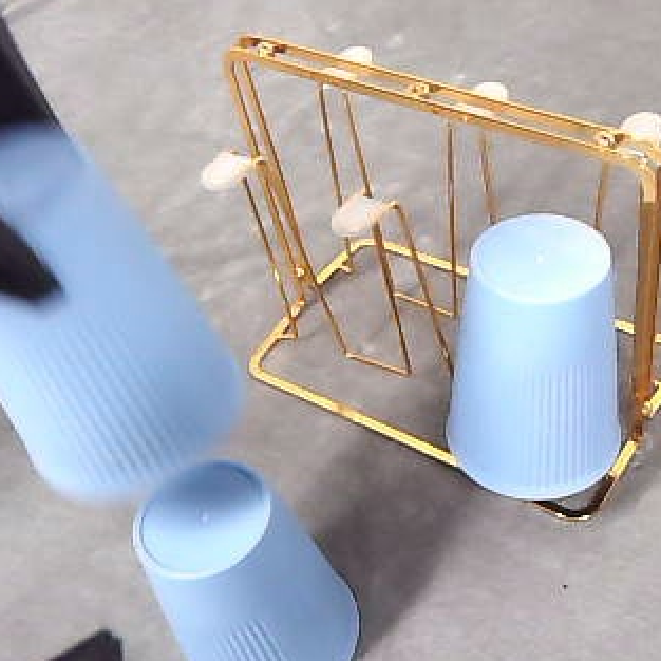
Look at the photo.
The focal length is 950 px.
<question>Would a 6.2in gap between the fingers be wide enough for the top cup seen at 533,427?</question>
<answer>yes</answer>
<question>To reach the top cup seen at 533,427, which way would the blue cup seen at 115,381 need to slide across the image, right or left?</question>
<answer>right</answer>
<question>versus the top cup seen at 533,427, is the blue cup seen at 115,381 farther or closer in camera depth?</question>
<answer>closer</answer>
